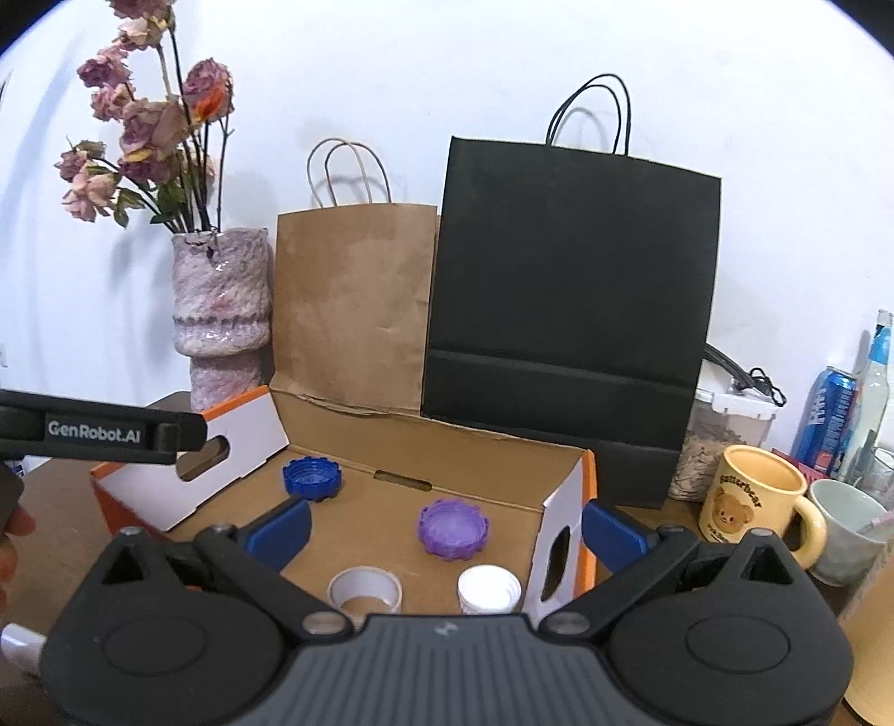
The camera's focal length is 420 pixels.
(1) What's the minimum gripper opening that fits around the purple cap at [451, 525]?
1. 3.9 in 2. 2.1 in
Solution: 2
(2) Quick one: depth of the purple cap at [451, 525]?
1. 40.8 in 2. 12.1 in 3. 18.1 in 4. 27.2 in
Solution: 2
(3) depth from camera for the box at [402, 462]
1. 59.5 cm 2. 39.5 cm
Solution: 2
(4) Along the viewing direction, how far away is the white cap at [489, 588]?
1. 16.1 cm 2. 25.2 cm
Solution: 2
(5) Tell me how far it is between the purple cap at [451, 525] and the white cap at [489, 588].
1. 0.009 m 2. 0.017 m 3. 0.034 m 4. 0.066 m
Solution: 4
